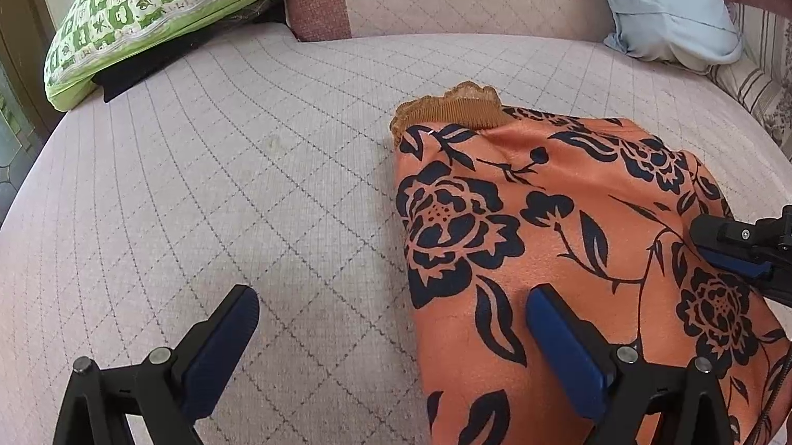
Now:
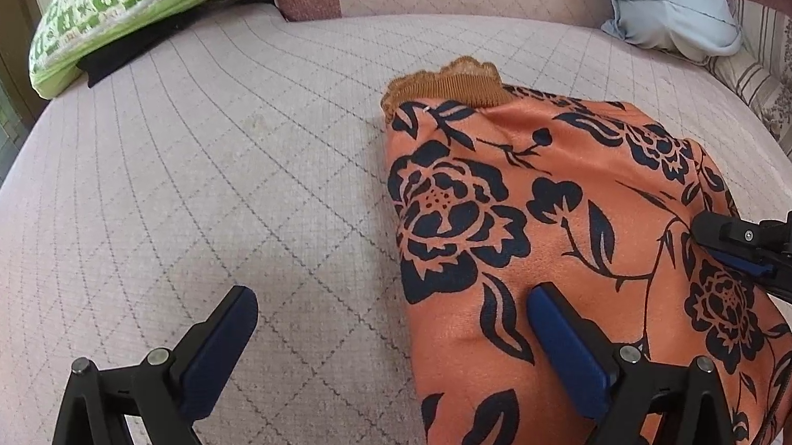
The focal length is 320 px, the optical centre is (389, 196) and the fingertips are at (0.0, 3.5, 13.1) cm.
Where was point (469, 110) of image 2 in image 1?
[471, 132]
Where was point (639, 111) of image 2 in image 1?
[636, 126]
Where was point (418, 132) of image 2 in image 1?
[423, 154]
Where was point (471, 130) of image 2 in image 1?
[472, 151]
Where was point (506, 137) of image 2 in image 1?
[505, 156]
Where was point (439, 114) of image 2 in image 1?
[442, 137]
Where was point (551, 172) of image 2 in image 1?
[545, 187]
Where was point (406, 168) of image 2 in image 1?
[412, 187]
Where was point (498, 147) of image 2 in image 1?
[497, 165]
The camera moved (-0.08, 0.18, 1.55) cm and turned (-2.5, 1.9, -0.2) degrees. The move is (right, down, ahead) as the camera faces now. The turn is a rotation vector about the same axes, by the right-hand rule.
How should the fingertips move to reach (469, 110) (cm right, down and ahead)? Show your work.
Match in image 1: (471, 132)
Lens distortion: too large to triangulate
Depth ~ 15.4 cm
Right of the camera ~ 4.1 cm
Down from the camera ~ -4.3 cm
Offset = (right, down, depth) - fingertips = (4.1, -4.3, 15.4) - (0.0, 3.5, 13.1) = (4.1, -7.8, 2.3) cm
Between the fingers? no
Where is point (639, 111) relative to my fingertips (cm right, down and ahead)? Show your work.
Match in image 1: (636, 126)
Lens distortion: too large to triangulate
Depth ~ 18.7 cm
Right of the camera ~ 19.5 cm
Down from the camera ~ -6.6 cm
Offset = (right, down, depth) - fingertips = (19.5, -6.6, 18.7) - (0.0, 3.5, 13.1) = (19.5, -10.1, 5.6) cm
Between the fingers? no
